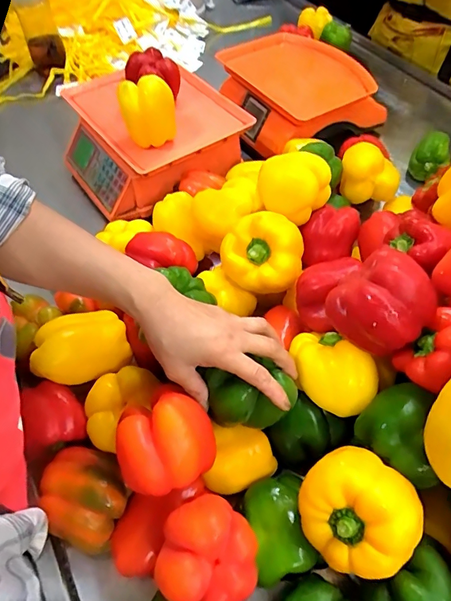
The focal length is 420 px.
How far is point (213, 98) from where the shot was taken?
753mm

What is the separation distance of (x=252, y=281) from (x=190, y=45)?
839 mm

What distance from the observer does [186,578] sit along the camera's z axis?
1.098 ft

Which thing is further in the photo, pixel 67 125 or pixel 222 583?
pixel 67 125

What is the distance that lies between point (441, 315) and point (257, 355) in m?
0.176

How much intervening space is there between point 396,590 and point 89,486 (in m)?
0.292

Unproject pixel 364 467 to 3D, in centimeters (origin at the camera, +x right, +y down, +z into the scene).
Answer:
(12.2, 14.7, 36.8)

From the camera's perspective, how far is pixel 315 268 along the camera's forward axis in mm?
505

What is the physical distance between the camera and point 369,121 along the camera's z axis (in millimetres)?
858

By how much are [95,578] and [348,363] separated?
0.354 metres

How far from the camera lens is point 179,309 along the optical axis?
0.394 m

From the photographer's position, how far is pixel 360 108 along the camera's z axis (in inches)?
33.00

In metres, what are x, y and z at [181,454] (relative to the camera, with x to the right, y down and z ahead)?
(-0.040, 0.138, 0.376)

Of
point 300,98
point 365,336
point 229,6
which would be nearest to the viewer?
point 365,336

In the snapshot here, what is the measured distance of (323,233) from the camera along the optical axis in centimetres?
58.1

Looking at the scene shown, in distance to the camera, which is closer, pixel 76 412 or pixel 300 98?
pixel 76 412

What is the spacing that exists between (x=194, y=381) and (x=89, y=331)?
0.567ft

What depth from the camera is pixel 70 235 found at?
396 mm

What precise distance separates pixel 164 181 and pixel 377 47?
76.9 centimetres

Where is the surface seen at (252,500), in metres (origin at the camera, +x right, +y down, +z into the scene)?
(0.027, 0.205, 0.426)

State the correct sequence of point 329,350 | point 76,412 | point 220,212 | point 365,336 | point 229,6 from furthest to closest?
1. point 229,6
2. point 220,212
3. point 76,412
4. point 329,350
5. point 365,336

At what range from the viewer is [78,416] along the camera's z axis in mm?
489

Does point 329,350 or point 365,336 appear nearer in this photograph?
point 365,336
